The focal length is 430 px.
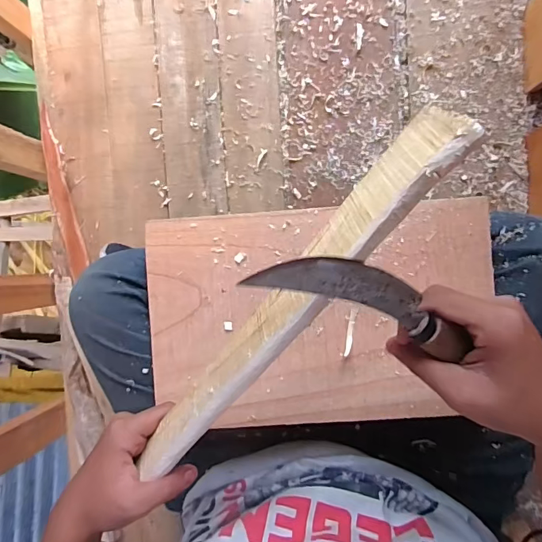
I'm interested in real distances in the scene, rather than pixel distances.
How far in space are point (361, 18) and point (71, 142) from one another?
46.0cm

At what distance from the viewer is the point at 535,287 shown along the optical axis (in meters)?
0.405

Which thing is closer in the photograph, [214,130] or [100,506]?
[100,506]

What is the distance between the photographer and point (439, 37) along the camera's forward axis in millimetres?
593

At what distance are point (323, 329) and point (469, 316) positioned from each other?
17.4 centimetres

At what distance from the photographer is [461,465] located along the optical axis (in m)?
0.453

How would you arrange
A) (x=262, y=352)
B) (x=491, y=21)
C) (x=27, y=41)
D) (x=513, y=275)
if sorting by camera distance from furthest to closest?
(x=27, y=41), (x=491, y=21), (x=513, y=275), (x=262, y=352)

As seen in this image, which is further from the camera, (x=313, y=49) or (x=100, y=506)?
(x=313, y=49)

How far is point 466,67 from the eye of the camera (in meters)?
0.591

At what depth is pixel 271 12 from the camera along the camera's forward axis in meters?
0.621

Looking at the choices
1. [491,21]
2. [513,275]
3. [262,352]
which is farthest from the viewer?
[491,21]

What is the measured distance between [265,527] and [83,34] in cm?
69.4

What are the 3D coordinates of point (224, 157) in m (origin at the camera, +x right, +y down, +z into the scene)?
(-0.070, -0.168, 0.645)

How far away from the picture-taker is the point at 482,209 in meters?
0.404

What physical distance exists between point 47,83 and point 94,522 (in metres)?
0.614

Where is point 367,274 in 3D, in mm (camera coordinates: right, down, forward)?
(52, 2, 233)

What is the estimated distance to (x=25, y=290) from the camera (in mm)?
616

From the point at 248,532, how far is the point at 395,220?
0.291 meters

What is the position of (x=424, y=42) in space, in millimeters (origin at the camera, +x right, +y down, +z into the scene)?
(212, -314, 596)

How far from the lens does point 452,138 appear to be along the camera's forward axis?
191 millimetres

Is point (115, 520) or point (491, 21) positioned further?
point (491, 21)

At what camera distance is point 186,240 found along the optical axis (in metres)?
0.421

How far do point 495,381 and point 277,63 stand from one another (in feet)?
1.753
